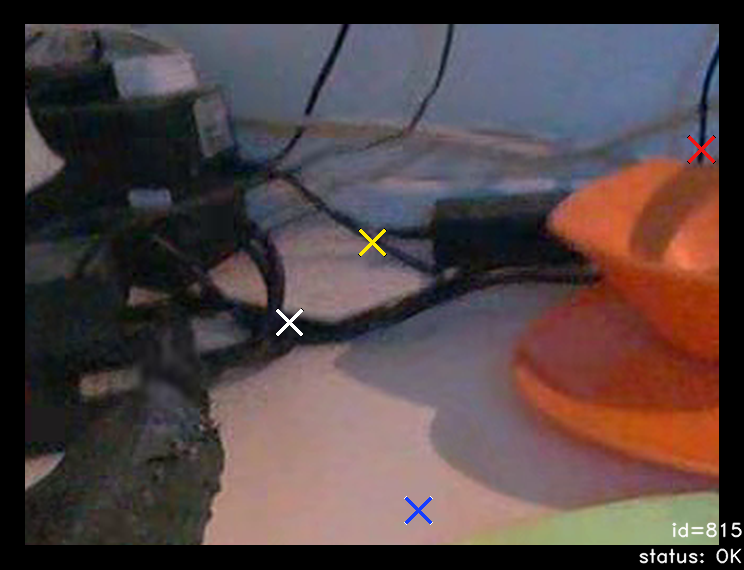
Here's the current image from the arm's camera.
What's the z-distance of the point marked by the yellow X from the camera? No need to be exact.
22 in.
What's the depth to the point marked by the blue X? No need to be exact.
12 in.
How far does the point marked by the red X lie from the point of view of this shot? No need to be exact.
20 in.
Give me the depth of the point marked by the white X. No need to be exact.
17 in.
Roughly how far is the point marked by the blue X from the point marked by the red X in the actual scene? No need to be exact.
12 in.
